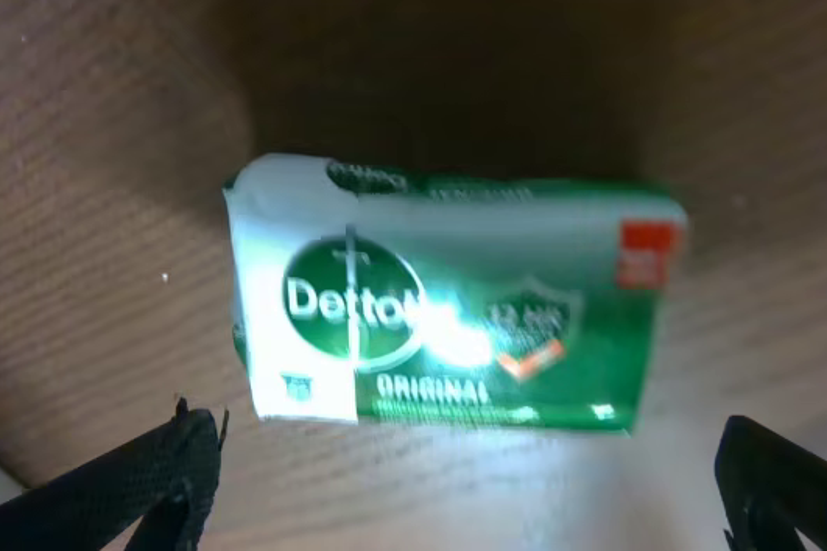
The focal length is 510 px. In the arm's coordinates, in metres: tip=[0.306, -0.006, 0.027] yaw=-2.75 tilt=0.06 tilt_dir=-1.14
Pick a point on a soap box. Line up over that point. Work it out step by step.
Soap box: at (446, 327)
Going straight down, the gripper lands at: (465, 415)
Gap right in the picture ≈ -0.003 m
Gap up in the picture ≈ 0.021 m
Picture right, in the arm's axes = (cos(yaw), sin(yaw)) = (cos(-2.75), sin(-2.75)) = (-0.924, -0.382)
Picture up, in the arm's axes = (-sin(yaw), cos(yaw)) = (0.382, -0.924)
Move = gap right * picture right + gap up * picture up = -0.003 * (-0.924, -0.382) + 0.021 * (0.382, -0.924) = (0.011, -0.018) m
Goal = tip + move = (0.306, -0.006) + (0.011, -0.018) = (0.317, -0.024) m
Distance to move = sqrt(0.011^2 + (-0.018)^2) = 0.021 m
Lined up to begin with (within 0.02 m)? 0.021 >= 0.02, so no
